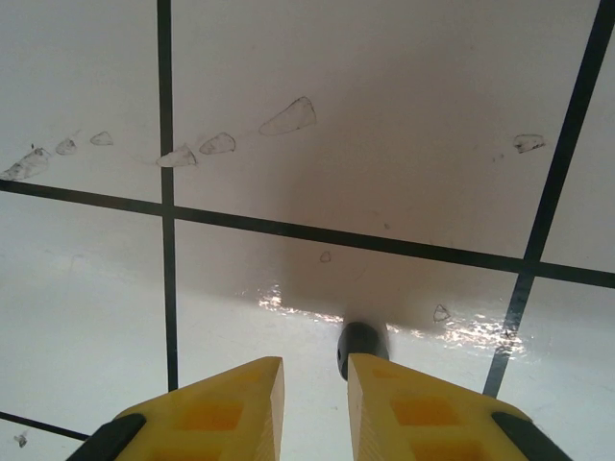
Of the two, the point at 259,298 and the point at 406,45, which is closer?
the point at 406,45

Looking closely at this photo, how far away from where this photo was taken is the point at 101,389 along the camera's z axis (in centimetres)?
14.0

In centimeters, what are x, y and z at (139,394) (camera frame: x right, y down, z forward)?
(-6.1, 5.8, 13.7)

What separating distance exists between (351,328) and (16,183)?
115 mm

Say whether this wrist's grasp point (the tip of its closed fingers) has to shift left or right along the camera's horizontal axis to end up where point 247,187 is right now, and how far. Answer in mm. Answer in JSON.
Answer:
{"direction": "left", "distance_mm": 18}

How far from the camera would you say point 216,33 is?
0.094 meters

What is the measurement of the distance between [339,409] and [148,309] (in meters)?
0.070

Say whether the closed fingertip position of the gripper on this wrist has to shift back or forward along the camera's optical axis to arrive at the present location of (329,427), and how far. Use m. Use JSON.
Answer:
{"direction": "forward", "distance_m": 0.030}

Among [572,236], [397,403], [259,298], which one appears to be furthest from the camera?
[259,298]

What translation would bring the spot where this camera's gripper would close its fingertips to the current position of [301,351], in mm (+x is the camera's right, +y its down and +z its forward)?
(-4, 1, 24)

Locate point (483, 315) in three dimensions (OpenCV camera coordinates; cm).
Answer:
(4.7, 2.2, 10.1)

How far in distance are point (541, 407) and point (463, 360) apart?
1.01 inches

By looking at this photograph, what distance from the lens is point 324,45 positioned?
0.090 meters

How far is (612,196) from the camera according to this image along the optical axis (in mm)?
87

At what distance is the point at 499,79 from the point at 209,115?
0.232ft

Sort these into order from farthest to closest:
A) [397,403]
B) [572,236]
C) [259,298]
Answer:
[259,298] > [572,236] > [397,403]

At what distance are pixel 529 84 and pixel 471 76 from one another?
0.013 meters

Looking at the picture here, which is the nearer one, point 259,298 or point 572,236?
point 572,236

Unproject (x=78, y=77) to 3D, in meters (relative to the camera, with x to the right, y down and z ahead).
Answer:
(-0.064, -0.044, 0.105)

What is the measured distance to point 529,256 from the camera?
9.4 cm

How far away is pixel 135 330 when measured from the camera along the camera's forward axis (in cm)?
12.8

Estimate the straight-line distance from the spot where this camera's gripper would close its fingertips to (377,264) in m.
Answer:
0.033

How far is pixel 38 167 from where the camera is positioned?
11.7 cm

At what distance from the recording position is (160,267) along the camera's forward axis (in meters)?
0.118

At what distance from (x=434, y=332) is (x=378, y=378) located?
3.7 centimetres

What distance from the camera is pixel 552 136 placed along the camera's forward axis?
0.281 feet
